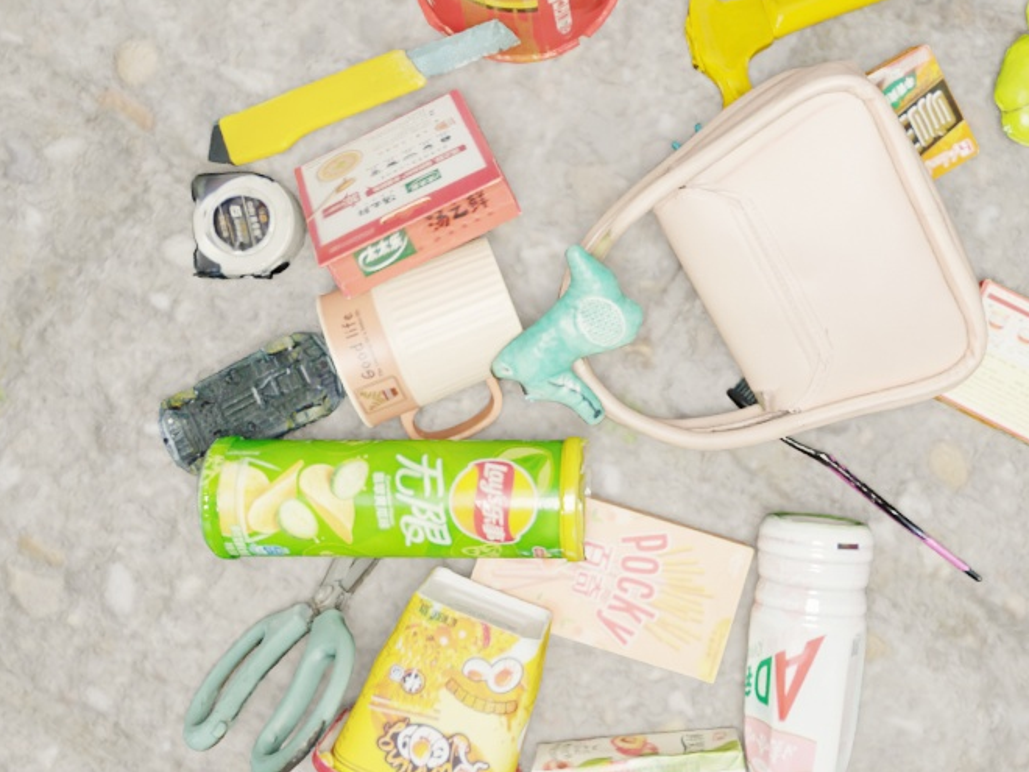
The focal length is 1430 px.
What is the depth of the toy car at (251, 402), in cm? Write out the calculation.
Opposite edges: (163, 441), (333, 364)
Physical size across the view ≈ 11.3 cm
Size in the image = √((333 − 163)² + (441 − 364)²) = 187 px
Depth = focal length × physical size / size in the image = 1430 × 11.3 / 187 = 86.4 cm
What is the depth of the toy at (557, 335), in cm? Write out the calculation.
Opposite edges: (612, 271), (526, 397)
Physical size across the view ≈ 8.6 cm
Size in the image = √((612 − 526)² + (397 − 271)²) = 153 px
Depth = focal length × physical size / size in the image = 1430 × 8.6 / 153 = 80.4 cm
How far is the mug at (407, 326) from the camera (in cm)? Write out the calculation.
Opposite edges: (343, 385), (520, 320)
Physical size across the view ≈ 11.2 cm
Size in the image = √((520 − 343)² + (385 − 320)²) = 189 px
Depth = focal length × physical size / size in the image = 1430 × 11.2 / 189 = 84.7 cm
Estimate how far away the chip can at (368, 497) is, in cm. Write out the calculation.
Opposite edges: (199, 497), (585, 497)
Physical size across the view ≈ 22.0 cm
Size in the image = 585 − 199 = 386 px
Depth = focal length × physical size / size in the image = 1430 × 22.0 / 386 = 81.5 cm
